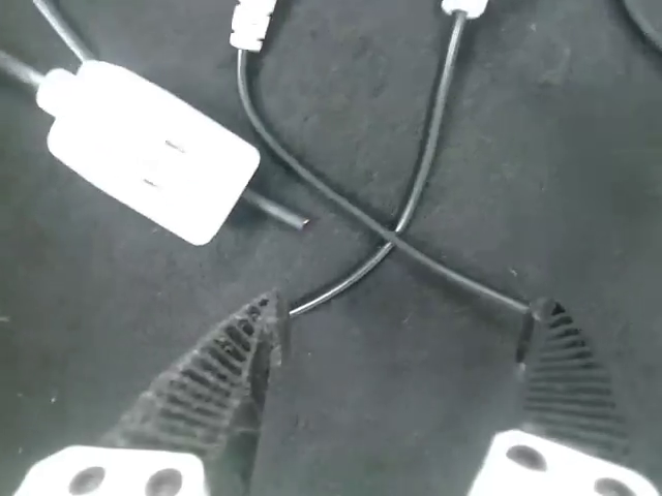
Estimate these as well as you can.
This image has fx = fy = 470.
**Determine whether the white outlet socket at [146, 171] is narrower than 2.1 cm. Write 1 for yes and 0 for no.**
0

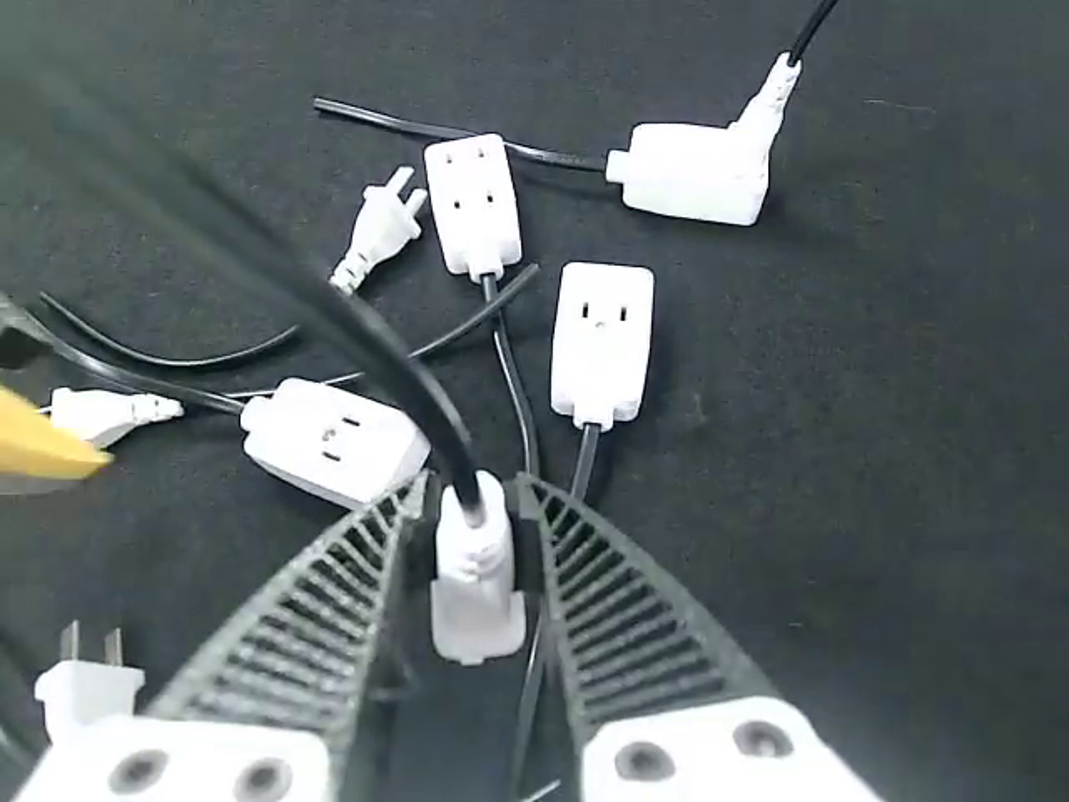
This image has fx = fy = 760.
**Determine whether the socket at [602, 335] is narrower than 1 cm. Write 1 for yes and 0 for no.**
0

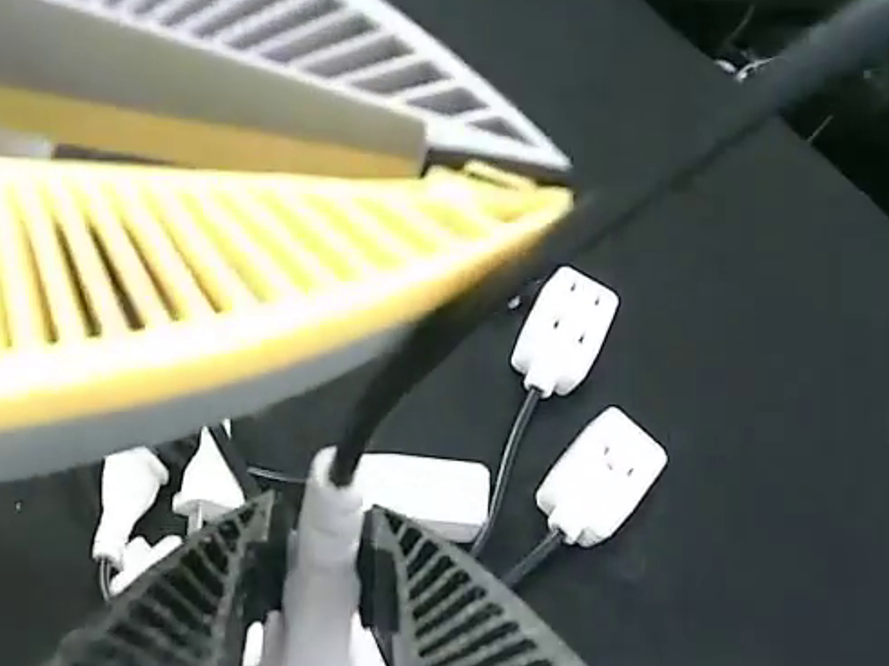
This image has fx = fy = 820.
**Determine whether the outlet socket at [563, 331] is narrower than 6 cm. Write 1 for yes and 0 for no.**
1

